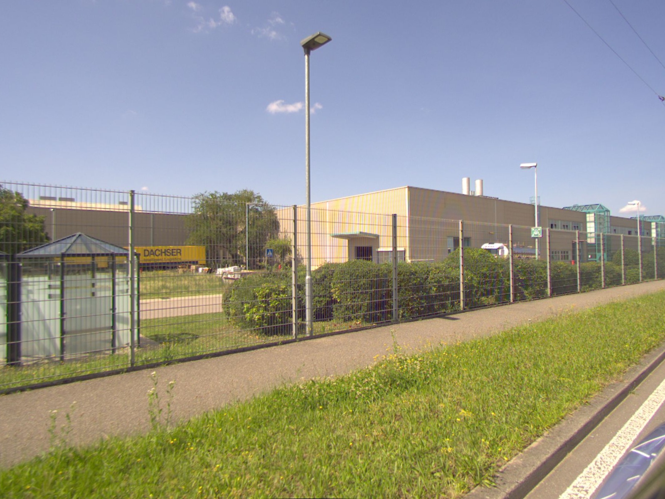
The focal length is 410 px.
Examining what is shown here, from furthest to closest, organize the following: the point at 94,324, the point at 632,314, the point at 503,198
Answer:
the point at 503,198, the point at 94,324, the point at 632,314

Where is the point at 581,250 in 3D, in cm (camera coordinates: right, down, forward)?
(876, 2, 1500)

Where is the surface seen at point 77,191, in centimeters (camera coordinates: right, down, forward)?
(-288, -63, 453)

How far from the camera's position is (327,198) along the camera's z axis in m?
61.5

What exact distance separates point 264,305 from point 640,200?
51945 mm

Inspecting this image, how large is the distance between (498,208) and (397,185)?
2077 cm

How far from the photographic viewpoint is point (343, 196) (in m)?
58.8

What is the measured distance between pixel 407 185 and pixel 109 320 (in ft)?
144

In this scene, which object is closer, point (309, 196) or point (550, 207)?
point (309, 196)

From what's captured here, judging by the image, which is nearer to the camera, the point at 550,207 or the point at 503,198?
the point at 503,198

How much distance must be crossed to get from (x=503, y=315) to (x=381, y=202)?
4481cm

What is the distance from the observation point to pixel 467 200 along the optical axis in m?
58.2

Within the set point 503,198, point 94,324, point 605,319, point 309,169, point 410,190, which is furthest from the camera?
point 503,198

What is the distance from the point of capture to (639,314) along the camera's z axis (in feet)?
27.7

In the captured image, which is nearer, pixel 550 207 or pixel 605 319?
pixel 605 319

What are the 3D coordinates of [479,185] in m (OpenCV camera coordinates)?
(27.92, -11.78, 79.82)

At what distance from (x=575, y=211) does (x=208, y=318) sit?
83657mm

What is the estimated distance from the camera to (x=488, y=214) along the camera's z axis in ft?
200

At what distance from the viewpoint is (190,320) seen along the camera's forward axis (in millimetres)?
14563

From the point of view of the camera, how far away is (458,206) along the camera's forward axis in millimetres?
56425

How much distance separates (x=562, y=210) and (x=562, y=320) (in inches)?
3122

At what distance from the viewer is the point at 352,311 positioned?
10343mm

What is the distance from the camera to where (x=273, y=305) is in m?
8.89
